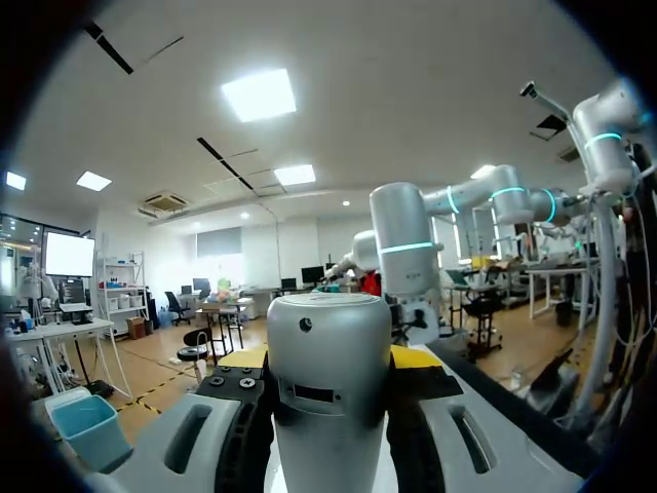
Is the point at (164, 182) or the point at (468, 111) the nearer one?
point at (468, 111)
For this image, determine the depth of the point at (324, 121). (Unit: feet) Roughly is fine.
7
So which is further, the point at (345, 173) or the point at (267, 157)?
point at (345, 173)
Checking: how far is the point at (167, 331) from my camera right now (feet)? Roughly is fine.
11
